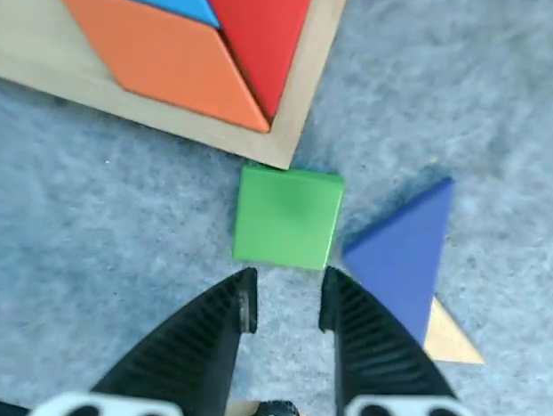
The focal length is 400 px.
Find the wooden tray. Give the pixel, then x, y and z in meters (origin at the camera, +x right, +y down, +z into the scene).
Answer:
(301, 109), at (0.008, -0.031, 0.124)

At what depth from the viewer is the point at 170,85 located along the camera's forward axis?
0.123m

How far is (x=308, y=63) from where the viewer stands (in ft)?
0.389

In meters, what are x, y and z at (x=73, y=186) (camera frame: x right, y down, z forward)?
(-0.074, -0.008, 0.148)

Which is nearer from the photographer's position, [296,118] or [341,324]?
[341,324]

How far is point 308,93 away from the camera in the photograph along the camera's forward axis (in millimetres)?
122

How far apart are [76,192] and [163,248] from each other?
3.7 centimetres

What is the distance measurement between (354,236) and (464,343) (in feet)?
0.217

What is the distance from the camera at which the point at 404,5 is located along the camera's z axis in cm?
11.9

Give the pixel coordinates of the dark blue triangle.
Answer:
(404, 249)

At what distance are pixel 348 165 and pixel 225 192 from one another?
45 mm

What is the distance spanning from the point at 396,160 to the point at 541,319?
94mm

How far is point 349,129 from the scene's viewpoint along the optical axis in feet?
0.441

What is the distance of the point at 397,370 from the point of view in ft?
0.275

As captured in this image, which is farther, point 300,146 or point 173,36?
point 300,146

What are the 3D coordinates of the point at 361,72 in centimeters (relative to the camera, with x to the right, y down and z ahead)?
(2.7, -4.3, 12.7)

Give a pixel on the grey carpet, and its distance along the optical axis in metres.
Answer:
(98, 249), 0.158 metres

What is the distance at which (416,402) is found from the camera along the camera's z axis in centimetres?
7.3

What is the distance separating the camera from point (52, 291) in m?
0.168

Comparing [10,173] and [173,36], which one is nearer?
[173,36]

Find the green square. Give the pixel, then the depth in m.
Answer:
(288, 214), 0.138 m
